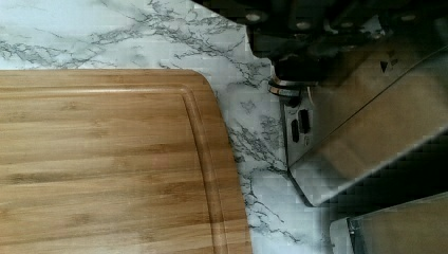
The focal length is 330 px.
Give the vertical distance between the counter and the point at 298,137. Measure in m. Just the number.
0.051

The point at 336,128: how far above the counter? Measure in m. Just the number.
0.098

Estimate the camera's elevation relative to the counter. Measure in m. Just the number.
0.248

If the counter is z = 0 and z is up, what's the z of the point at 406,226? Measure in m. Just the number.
0.101

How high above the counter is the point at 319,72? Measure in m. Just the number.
0.095

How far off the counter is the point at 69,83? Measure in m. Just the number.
0.020

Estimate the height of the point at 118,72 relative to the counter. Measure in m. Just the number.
0.020

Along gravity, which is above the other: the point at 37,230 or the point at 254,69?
point at 37,230

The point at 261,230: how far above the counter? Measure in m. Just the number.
0.000

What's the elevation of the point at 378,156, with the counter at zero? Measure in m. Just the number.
0.113

